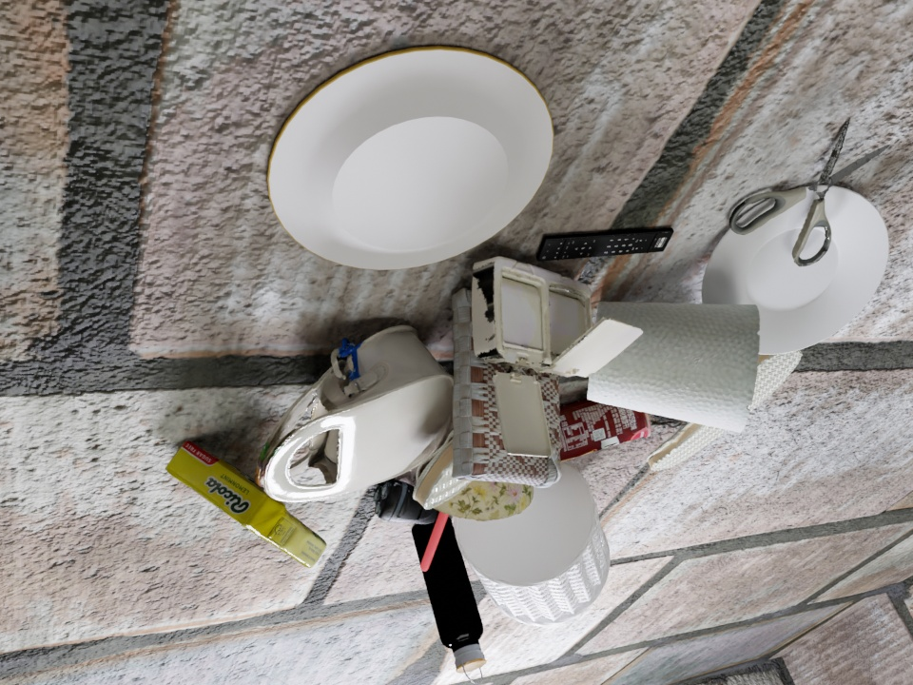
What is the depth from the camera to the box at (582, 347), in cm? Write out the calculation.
Opposite edges: (530, 264), (530, 457)
True size parallel to the image plane ≈ 17.6 cm
Size in the image = 457 - 264 = 193 px
Focal length ≈ 870 px
Distance = focal length × true size / size in the image = 870 × 17.6 / 193 = 79.3 cm
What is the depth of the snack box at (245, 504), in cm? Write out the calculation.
Opposite edges: (175, 452), (321, 555)
True size parallel to the image plane ≈ 19.3 cm
Size in the image = √((321 - 175)² + (555 - 452)²) = 179 px
Distance = focal length × true size / size in the image = 870 × 19.3 / 179 = 93.8 cm
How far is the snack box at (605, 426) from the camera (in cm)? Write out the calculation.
Opposite edges: (560, 450), (650, 423)
True size parallel to the image plane ≈ 11.7 cm
Size in the image = √((650 - 560)² + (450 - 423)²) = 94 px
Distance = focal length × true size / size in the image = 870 × 11.7 / 94 = 108.3 cm
